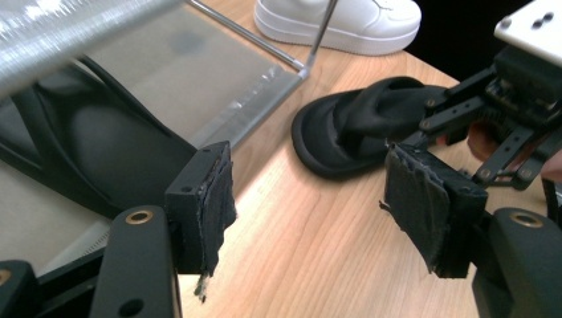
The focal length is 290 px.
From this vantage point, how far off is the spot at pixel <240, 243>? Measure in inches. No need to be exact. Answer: 11
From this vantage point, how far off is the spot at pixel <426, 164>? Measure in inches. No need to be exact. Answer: 3
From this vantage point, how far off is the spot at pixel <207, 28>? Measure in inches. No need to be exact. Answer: 16
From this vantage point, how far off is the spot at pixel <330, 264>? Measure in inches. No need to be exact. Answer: 11
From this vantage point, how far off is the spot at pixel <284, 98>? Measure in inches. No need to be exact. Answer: 15
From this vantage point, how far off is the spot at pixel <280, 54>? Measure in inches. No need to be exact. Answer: 16
